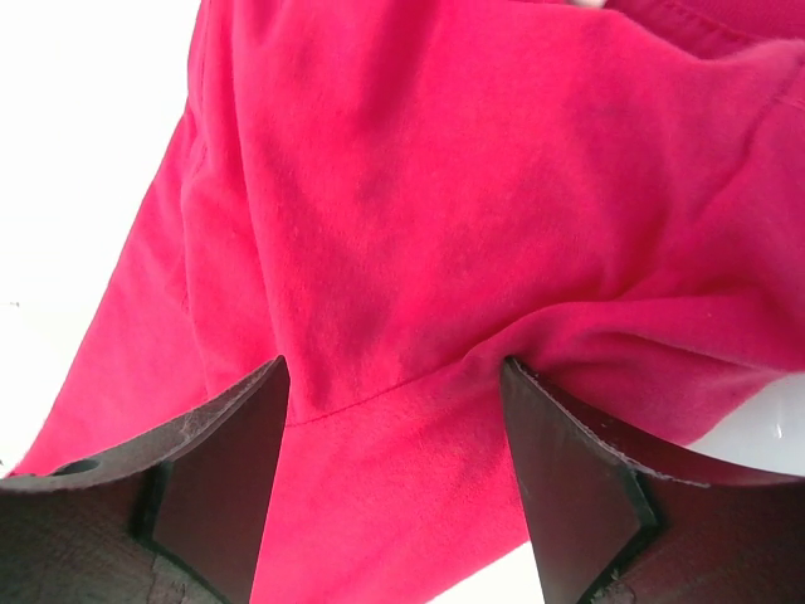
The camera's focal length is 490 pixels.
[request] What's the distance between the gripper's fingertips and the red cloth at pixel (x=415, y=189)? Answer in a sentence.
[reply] Distance from the claw tips to the red cloth at pixel (x=415, y=189) is estimated at 5.5 cm.
